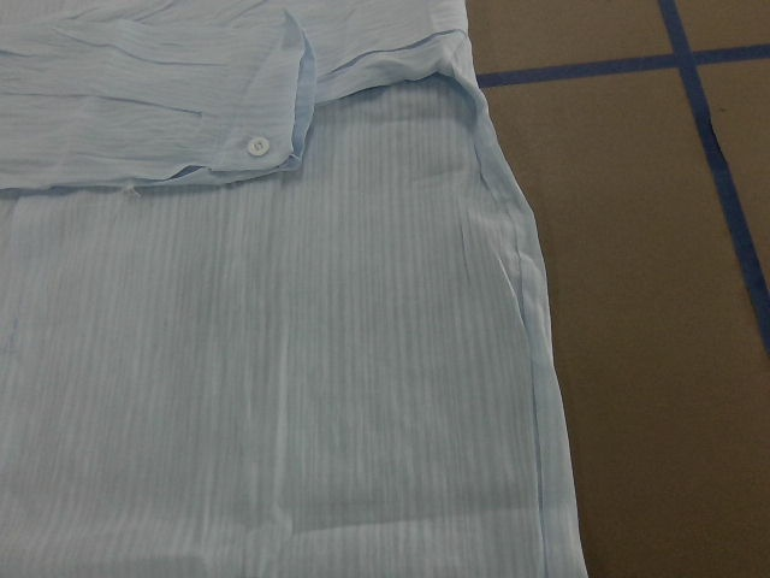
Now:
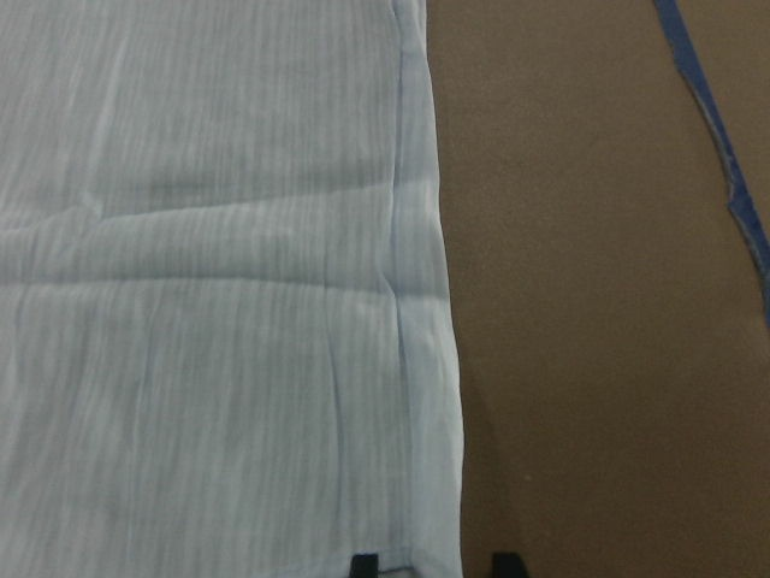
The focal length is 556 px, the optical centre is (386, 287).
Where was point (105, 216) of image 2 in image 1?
[295, 531]
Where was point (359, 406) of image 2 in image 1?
out of view
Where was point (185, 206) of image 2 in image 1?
[362, 523]
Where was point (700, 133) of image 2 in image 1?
out of view
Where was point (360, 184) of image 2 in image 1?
[509, 508]
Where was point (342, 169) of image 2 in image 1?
[492, 490]
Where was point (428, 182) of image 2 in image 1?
[569, 512]
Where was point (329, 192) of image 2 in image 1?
[482, 513]
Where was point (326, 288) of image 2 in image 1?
out of view
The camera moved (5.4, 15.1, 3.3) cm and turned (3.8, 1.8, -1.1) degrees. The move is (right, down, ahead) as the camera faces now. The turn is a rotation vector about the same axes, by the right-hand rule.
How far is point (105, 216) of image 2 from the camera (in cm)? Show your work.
Match in image 1: (295, 531)
Lens distortion: small
Corrected for the turn = (295, 531) rotated by (-3.8, -1.8, 1.1) degrees = (268, 576)
Disparity in y = 576 - 216 = 360 px
Pixels from centre = 576 - 287 = 289 px
Depth = (focal length * move down - pixels from centre * move ahead) / disparity = (556 * 15.1 - 289 * 3.3) / 360 = (8395.6 - 953.7) / 360 = 7441.9 / 360 = 20.7 cm
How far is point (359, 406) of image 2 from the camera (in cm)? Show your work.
Match in image 1: out of view, so can't triangulate
Depth by eye ≈ 17.1 cm
